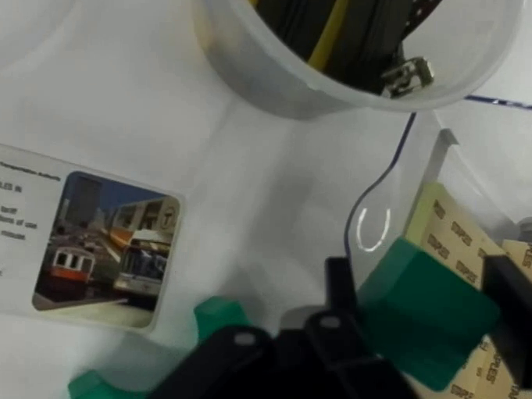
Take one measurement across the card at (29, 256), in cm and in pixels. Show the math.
Physical size ~ 5.4 cm
Endpoints: (14, 313), (56, 160)
Size in pixels = sqrt((56 - 14)**2 + (313 - 160)**2) = 159 px
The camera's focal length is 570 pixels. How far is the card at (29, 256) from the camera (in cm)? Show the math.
Distance from the camera = focal length * physical size / size in pixels = 570 * 5.4 / 159 = 19.4 cm
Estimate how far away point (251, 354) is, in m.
0.11
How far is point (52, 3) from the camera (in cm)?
20.4
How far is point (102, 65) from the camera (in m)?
0.21
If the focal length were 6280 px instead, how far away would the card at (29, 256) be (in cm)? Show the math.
Distance from the camera = focal length * physical size / size in pixels = 6280 * 5.4 / 159 = 213.3 cm
